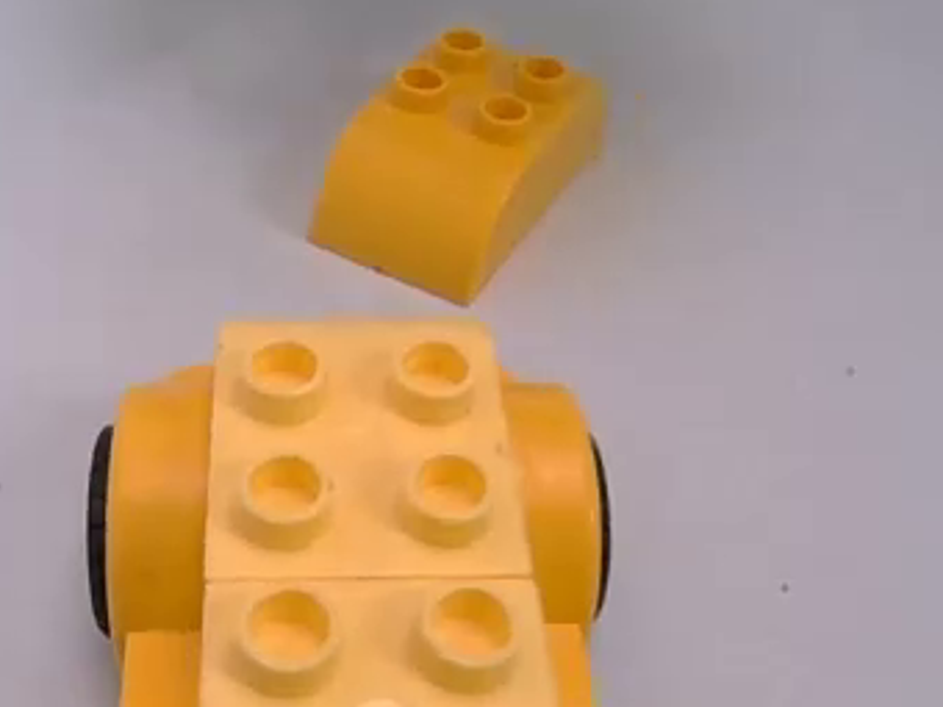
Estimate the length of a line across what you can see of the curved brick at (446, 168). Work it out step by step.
True size ≈ 5.1 cm
Opposite edges: (365, 264), (544, 56)
Size in pixels = √((544 - 365)² + (264 - 56)²) = 274 px
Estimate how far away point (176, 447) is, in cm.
12.0
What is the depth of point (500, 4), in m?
0.26
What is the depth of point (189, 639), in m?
0.12
